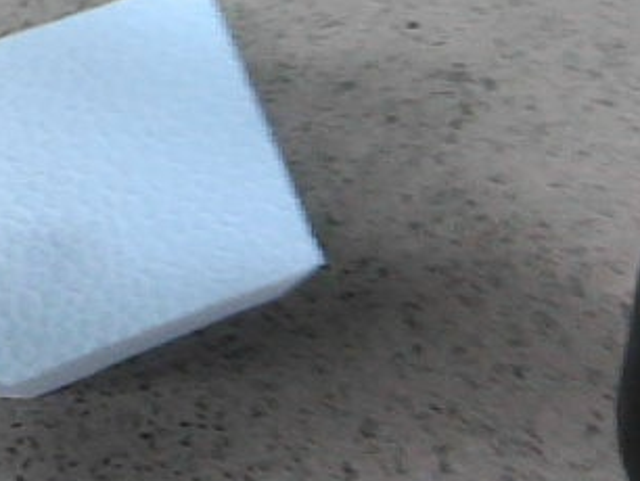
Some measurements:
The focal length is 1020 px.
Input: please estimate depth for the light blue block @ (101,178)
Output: 17.9 centimetres
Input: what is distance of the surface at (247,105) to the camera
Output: 18.6 centimetres
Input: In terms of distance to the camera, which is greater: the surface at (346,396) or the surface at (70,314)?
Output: The surface at (346,396)
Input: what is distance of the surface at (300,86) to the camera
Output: 25.1 centimetres
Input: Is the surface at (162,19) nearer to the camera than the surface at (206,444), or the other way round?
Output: The surface at (162,19)
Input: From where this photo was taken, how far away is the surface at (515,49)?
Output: 26.3 centimetres
